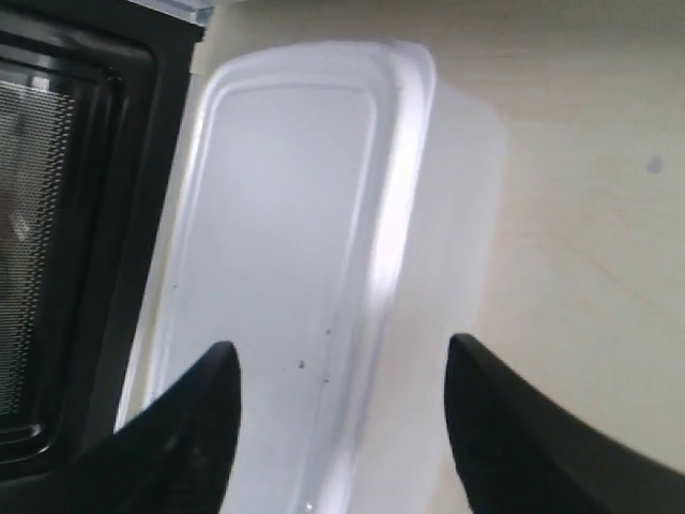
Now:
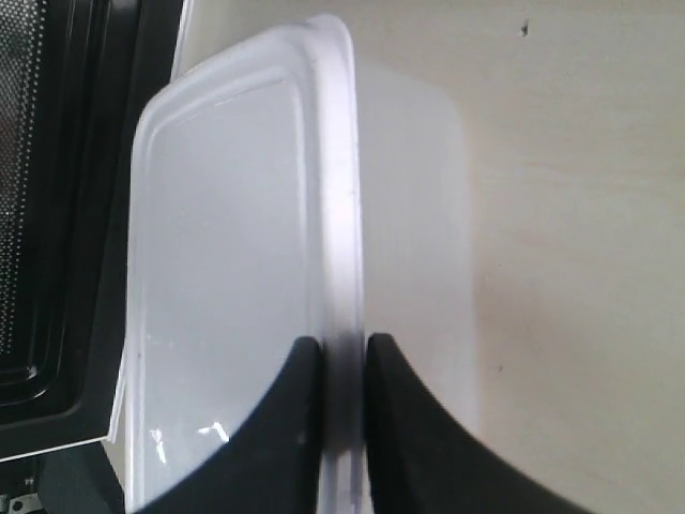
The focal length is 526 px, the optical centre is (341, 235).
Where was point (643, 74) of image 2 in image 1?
[521, 164]
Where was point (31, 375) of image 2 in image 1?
[35, 432]
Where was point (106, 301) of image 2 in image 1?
[106, 360]
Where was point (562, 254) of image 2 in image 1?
[478, 294]
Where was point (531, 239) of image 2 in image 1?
[457, 284]
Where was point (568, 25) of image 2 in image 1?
[471, 128]
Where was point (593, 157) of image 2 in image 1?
[494, 222]
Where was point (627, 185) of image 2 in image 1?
[517, 242]
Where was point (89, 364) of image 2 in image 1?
[88, 421]
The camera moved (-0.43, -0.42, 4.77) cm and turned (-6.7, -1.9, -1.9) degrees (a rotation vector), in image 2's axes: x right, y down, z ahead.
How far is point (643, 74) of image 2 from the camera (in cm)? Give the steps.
In image 1: (521, 164)
Lens distortion: small
Corrected for the turn = (521, 164) rotated by (6.7, 1.9, 1.9) degrees = (548, 105)
Parallax in x = 548 - 643 = -95 px
Pixels from centre = 548 - 341 = 207 px
Depth = (focal length * move right - pixels from centre * move ahead) / parallax = (526 * (-0.43) - 207 * 4.77) / (-95) = (-226.18 - 987.39) / (-95) = -1213.57 / (-95) = 12.8 cm
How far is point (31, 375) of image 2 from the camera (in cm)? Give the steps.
In image 1: (35, 432)
Lens distortion: small
Corrected for the turn = (35, 432) rotated by (6.7, 1.9, 1.9) degrees = (63, 352)
Parallax in x = 63 - 31 = 32 px
Pixels from centre = 63 - 341 = -278 px
Depth = (focal length * move right - pixels from centre * move ahead) / parallax = (526 * (-0.43) - (-278) * 4.77) / 32 = (-226.18 - (-1326.06)) / 32 = 1099.88 / 32 = 34.4 cm
